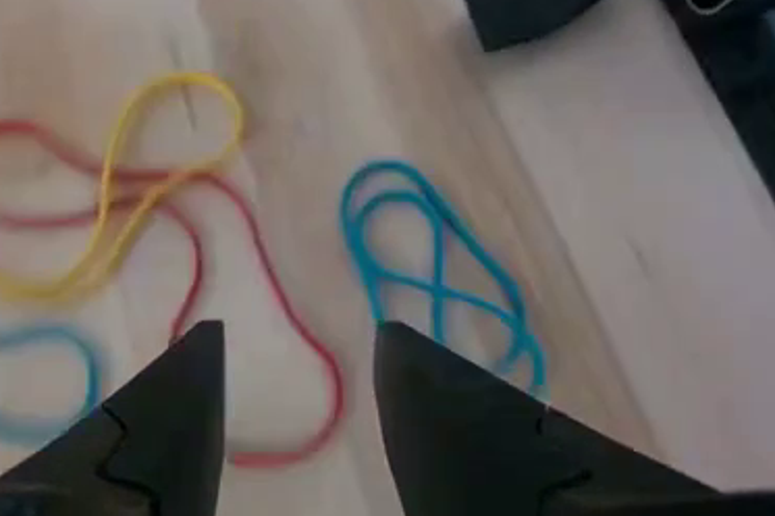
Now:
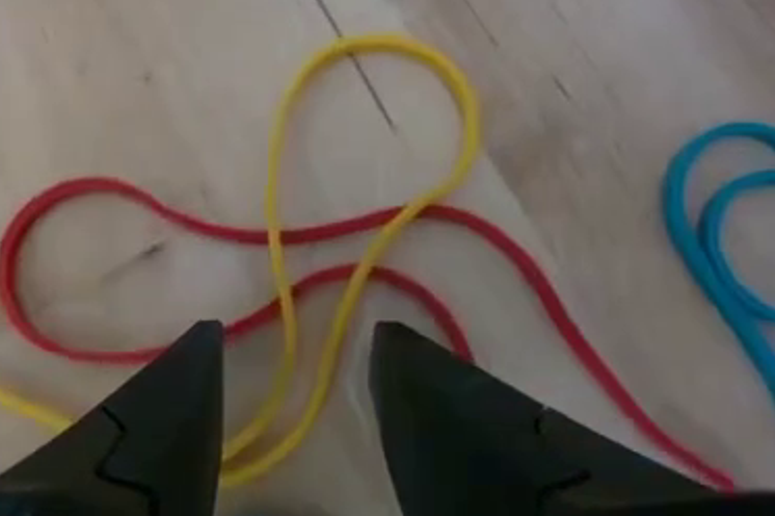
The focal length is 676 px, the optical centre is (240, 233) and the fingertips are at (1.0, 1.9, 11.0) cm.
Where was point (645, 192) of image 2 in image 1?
[331, 191]
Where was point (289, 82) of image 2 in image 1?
[141, 89]
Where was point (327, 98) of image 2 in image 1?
[160, 103]
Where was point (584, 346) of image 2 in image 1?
[271, 268]
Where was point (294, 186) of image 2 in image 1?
[127, 147]
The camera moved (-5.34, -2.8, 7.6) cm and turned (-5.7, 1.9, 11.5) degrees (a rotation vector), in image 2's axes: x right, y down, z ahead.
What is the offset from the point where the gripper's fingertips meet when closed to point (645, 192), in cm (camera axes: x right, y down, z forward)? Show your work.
Same point in image 1: (331, 191)
Lens distortion: small
Without the rotation = (331, 191) rotated by (5.7, -1.9, -11.5) degrees = (292, 108)
Disparity in x = 292 - 645 = -353 px
Pixels from centre = 292 - 240 = 52 px
Depth = (focal length · move right - pixels from centre · move ahead) / disparity = (676 · (-5.34) - 52 · 7.6) / (-353) = (-3609.84 - 395.2) / (-353) = -4005.04 / (-353) = 11.3 cm
Right of the camera = (x - centre x) · depth / focal length = (645 - 240) · 11.3 / 676 = 6.8 cm
Down from the camera = (y - centre y) · depth / focal length = (192 - 233) · 11.3 / 676 = -0.7 cm
From the fingertips = (right, down, depth) - fingertips = (6.8, -0.7, 11.3) - (1.0, 1.9, 11.0) = (5.8, -2.6, 0.3) cm
Between the fingers? no
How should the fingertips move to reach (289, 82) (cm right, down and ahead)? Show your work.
Same point in image 1: (141, 89)
Lens distortion: small
Without the rotation = (141, 89) rotated by (5.7, -1.9, -11.5) degrees = (81, 42)
Disparity in x = 81 - 289 = -208 px
Pixels from centre = 81 - 240 = -159 px
Depth = (focal length · move right - pixels from centre · move ahead) / disparity = (676 · (-5.34) - (-159) · 7.6) / (-208) = (-3609.84 - (-1208.4)) / (-208) = -2401.44 / (-208) = 11.5 cm
Right of the camera = (x - centre x) · depth / focal length = (289 - 240) · 11.5 / 676 = 0.8 cm
Down from the camera = (y - centre y) · depth / focal length = (82 - 233) · 11.5 / 676 = -2.6 cm
From the fingertips = (right, down, depth) - fingertips = (0.8, -2.6, 11.5) - (1.0, 1.9, 11.0) = (-0.2, -4.5, 0.5) cm
Between the fingers? no
